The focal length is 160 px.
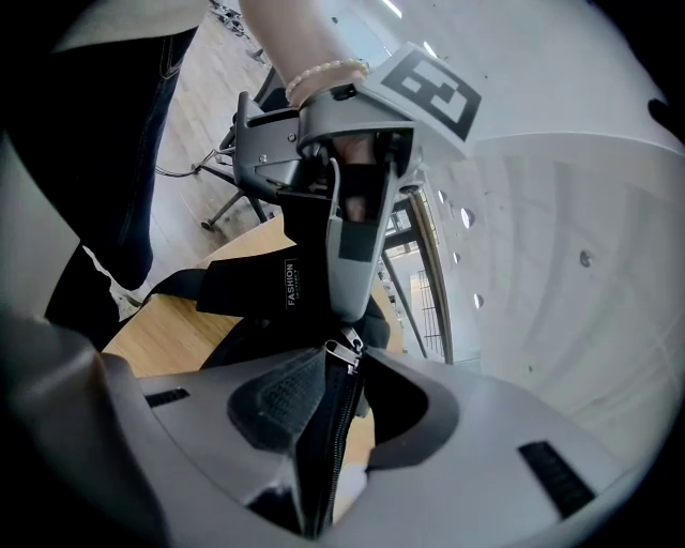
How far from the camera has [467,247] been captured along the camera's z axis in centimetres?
507.2

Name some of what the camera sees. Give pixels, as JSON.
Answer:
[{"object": "zip", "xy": [334, 428]}]

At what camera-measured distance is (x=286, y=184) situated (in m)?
0.112

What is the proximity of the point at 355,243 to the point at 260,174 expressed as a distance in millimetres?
94

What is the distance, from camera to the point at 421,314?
5786 mm

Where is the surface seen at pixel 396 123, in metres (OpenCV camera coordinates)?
(0.031, -0.086, 0.073)

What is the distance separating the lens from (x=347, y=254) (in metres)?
0.107

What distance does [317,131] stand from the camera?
0.271ft

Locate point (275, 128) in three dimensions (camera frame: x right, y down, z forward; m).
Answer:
(-0.054, -0.110, 0.097)

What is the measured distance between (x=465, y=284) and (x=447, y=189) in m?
3.578

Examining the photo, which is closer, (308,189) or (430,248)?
(308,189)

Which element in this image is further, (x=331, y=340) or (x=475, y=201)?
(x=475, y=201)

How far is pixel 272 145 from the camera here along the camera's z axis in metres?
0.101

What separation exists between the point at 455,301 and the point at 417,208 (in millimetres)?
6190

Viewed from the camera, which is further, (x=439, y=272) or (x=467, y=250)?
(x=467, y=250)

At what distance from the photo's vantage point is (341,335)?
0.378 feet

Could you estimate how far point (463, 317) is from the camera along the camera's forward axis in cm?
500.8

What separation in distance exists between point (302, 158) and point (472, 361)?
7.598m
